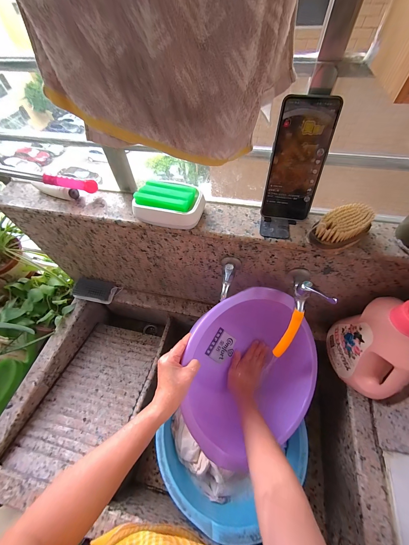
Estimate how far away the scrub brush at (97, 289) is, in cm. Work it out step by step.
Edge pixels: (73, 285), (116, 294)
Physical size across the view ≈ 14.7 cm
Apparent size = √((116 − 73)² + (294 − 285)²) = 44 px
Focal length ≈ 210 px
Depth = focal length × physical size / apparent size = 210 × 14.7 / 44 = 70.2 cm
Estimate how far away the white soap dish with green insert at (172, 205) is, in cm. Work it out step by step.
Edge pixels: (132, 199), (203, 211)
Physical size across the view ≈ 14.0 cm
Apparent size = √((203 − 132)² + (211 − 199)²) = 72 px
Depth = focal length × physical size / apparent size = 210 × 14.0 / 72 = 40.8 cm
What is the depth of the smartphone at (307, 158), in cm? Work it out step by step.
Edge pixels: (316, 95), (289, 222)
Physical size across the view ≈ 19.6 cm
Apparent size = √((316 − 289)² + (222 − 95)²) = 130 px
Depth = focal length × physical size / apparent size = 210 × 19.6 / 130 = 31.7 cm
